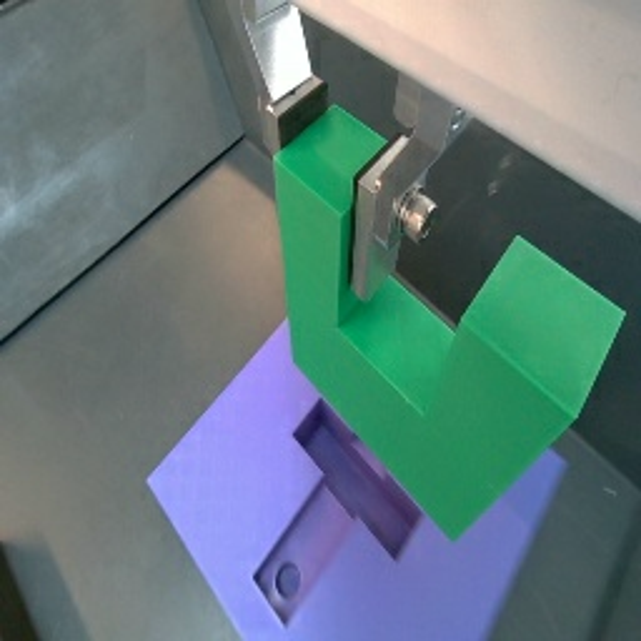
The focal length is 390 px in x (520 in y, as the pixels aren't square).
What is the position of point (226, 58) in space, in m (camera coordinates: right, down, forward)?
(-0.112, -0.253, 0.499)

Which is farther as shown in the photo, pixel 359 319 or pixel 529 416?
pixel 359 319

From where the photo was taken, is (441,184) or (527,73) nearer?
(527,73)

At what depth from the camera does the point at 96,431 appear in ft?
1.223

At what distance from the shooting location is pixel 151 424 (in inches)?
14.76

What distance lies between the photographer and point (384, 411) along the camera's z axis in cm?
16.2

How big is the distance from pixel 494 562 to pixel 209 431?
223 millimetres

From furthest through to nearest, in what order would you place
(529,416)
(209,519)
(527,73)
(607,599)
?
(607,599), (209,519), (529,416), (527,73)

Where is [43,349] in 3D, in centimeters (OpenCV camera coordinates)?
(-28.7, 2.3, 41.2)

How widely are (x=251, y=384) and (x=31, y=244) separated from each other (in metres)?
0.290

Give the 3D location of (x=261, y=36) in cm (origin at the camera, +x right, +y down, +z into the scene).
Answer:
(-1.6, -6.6, 12.0)

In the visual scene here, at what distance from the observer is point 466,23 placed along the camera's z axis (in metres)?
0.066

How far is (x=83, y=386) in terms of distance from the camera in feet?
1.288

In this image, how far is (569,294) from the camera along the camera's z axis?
106 mm

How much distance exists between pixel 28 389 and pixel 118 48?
308 millimetres

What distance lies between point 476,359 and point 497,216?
0.822 feet

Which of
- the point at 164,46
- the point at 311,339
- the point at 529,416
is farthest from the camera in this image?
the point at 164,46

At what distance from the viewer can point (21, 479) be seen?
0.356 meters

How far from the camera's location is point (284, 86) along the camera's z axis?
0.130 meters

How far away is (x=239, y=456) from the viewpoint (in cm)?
30.6

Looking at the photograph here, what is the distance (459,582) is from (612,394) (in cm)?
17.3

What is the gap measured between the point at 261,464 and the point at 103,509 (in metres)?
0.157

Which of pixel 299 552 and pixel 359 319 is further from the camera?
pixel 299 552
